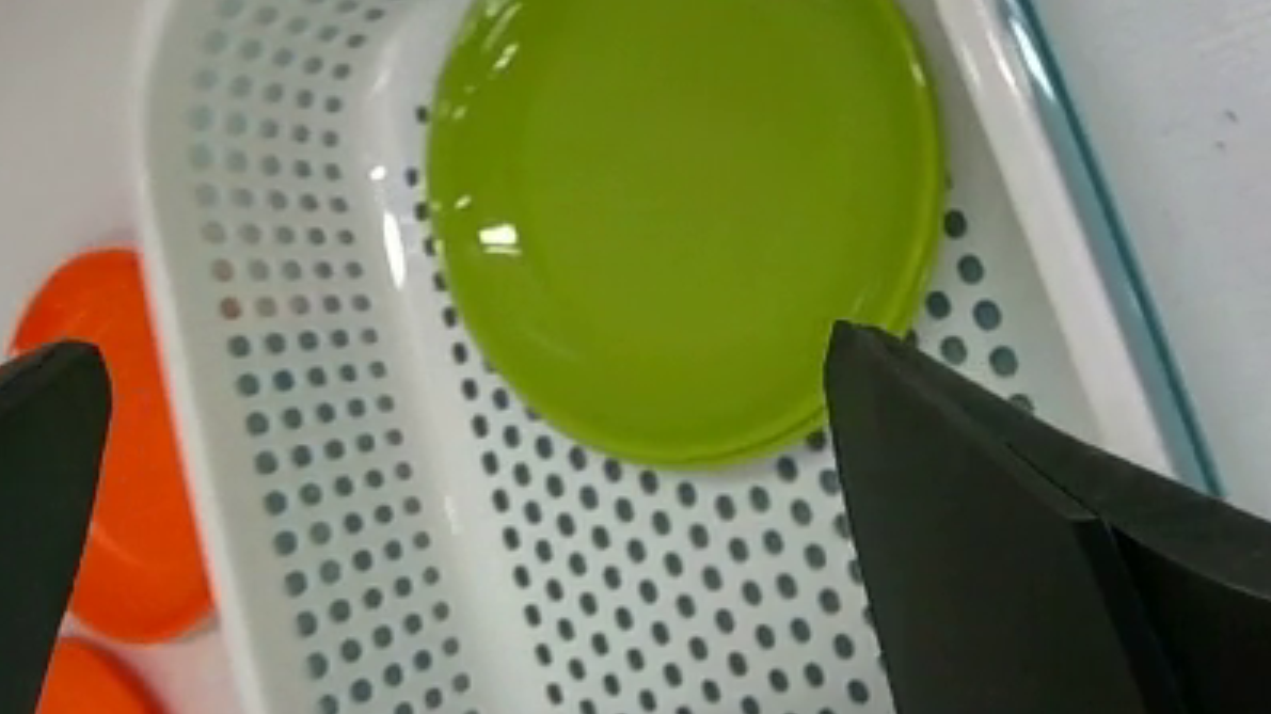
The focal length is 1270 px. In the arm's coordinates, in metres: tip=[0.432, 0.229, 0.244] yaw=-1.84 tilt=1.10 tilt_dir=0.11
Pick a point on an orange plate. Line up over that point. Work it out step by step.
Orange plate: pixel (142, 590)
Where the gripper would land: (976, 336)
Gap right in the picture ~ -0.320 m
Gap up in the picture ~ -0.096 m
Picture right, in the arm's axes = (cos(yaw), sin(yaw)) = (cos(-1.84), sin(-1.84)) = (-0.266, -0.964)
Picture up, in the arm's axes = (-sin(yaw), cos(yaw)) = (0.964, -0.266)
Move = gap right * picture right + gap up * picture up = -0.320 * (-0.266, -0.964) + (-0.096) * (0.964, -0.266) = (-0.007, 0.334) m
Target = tip + move = (0.432, 0.229) + (-0.007, 0.334) = (0.425, 0.563) m
Distance to move = sqrt((-0.007)**2 + 0.334**2) = 0.334 m
Already lined up (within 0.02 m)? 0.334 >= 0.02, so no
